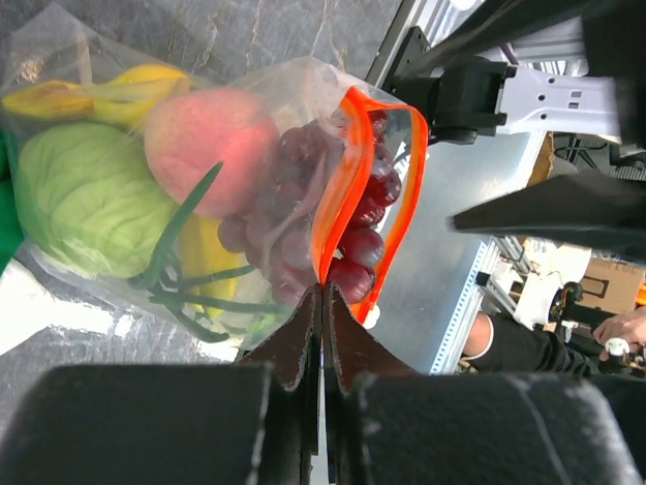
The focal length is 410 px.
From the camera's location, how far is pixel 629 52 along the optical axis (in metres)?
0.152

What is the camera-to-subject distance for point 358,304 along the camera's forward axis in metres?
0.200

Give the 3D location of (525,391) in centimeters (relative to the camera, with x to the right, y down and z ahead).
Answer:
(1.7, 1.2, 3.3)

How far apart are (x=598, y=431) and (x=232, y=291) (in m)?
0.191

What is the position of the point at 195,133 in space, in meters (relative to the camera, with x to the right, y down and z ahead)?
(-0.063, -0.054, 0.201)

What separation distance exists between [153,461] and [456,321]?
853 millimetres

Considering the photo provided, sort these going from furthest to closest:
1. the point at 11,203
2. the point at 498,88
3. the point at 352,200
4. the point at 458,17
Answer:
1. the point at 458,17
2. the point at 498,88
3. the point at 11,203
4. the point at 352,200

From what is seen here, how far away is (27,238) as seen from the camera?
26.6cm

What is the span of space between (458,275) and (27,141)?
2.348ft

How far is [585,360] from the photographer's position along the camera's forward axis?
996 mm

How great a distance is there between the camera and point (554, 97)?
38.7 cm

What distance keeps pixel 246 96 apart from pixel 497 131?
313 mm

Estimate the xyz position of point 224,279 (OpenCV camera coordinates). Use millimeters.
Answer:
(-51, 19, 210)

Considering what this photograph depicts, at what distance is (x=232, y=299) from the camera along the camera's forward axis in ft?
0.687

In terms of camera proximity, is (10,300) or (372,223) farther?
(10,300)

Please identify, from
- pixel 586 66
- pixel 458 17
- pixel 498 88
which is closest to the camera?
pixel 586 66

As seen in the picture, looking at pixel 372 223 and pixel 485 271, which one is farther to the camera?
pixel 485 271

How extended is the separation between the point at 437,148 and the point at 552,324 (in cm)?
76.2

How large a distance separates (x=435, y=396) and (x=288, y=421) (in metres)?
0.022

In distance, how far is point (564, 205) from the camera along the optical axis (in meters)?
0.184

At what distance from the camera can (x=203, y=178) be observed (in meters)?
0.203

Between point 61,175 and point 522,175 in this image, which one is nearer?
point 61,175

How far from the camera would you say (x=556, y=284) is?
1.110m
